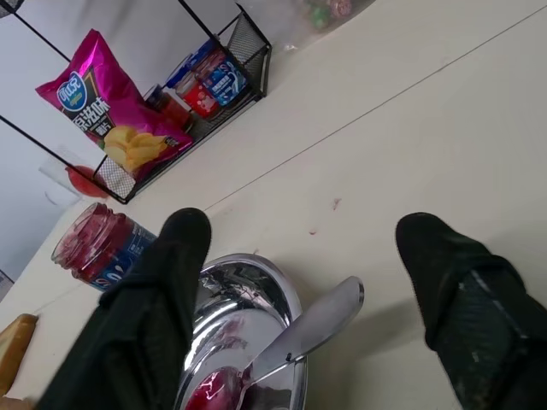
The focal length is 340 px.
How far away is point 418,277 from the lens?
0.086m

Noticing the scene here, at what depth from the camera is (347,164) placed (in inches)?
8.57

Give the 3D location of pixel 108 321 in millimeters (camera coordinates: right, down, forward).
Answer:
(-31, 22, 64)

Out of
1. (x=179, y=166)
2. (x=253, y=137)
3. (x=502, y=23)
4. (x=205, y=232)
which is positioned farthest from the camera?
(x=179, y=166)

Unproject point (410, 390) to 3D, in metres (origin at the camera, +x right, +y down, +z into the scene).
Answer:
(0.046, 0.060, 0.108)

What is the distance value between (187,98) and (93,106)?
0.126m

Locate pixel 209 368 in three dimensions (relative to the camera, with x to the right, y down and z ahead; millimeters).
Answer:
(-32, 88, 179)

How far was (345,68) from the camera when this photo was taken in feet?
1.029

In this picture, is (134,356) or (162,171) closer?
(134,356)

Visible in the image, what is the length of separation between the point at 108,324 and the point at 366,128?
0.678 feet

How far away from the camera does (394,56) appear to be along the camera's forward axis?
0.874ft

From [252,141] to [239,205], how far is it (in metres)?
0.098

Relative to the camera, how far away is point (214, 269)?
0.631 ft

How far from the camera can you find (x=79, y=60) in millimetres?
444

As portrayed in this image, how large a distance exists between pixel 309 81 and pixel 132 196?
0.346 m

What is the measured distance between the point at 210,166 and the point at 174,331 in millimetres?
324

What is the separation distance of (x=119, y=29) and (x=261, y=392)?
66.4 cm

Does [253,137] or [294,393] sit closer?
[294,393]

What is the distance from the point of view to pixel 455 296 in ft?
0.239

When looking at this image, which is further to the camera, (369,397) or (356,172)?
(356,172)

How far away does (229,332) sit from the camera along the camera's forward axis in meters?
0.185

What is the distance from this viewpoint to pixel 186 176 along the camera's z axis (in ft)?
1.399

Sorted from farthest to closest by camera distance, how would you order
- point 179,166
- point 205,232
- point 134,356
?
point 179,166, point 205,232, point 134,356
